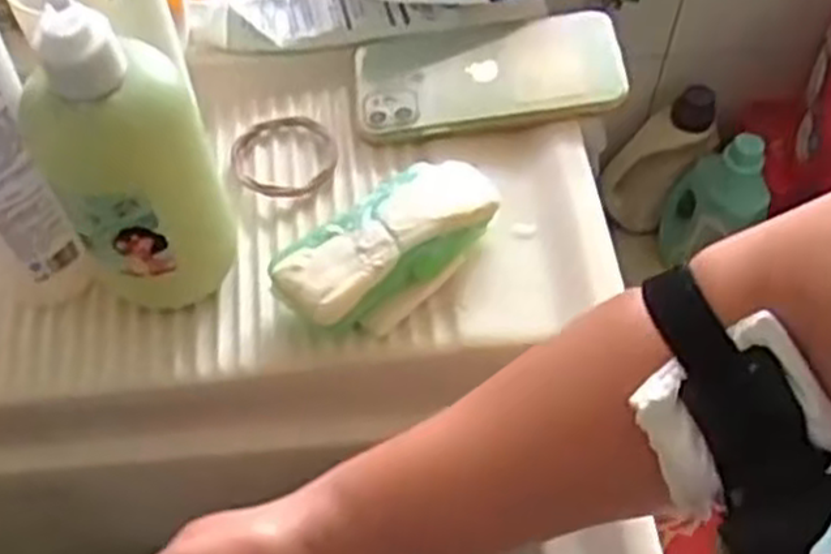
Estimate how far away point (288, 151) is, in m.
0.522
